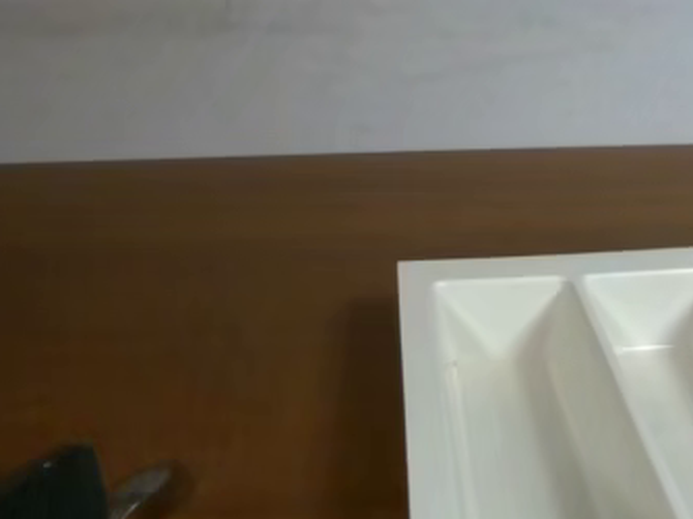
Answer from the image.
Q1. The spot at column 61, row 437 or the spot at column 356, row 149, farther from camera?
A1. The spot at column 356, row 149

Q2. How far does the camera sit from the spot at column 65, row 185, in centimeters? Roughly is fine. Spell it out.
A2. Sixty centimetres

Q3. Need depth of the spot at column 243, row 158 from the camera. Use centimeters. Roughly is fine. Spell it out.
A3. Sixty-two centimetres

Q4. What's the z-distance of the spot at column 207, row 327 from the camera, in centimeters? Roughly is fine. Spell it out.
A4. Forty-one centimetres

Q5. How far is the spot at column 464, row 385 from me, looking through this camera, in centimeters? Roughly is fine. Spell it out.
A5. Thirty-five centimetres

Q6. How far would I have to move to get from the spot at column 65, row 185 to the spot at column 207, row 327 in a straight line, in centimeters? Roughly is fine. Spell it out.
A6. Twenty-six centimetres

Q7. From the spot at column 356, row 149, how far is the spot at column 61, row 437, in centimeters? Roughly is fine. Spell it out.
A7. Thirty-five centimetres

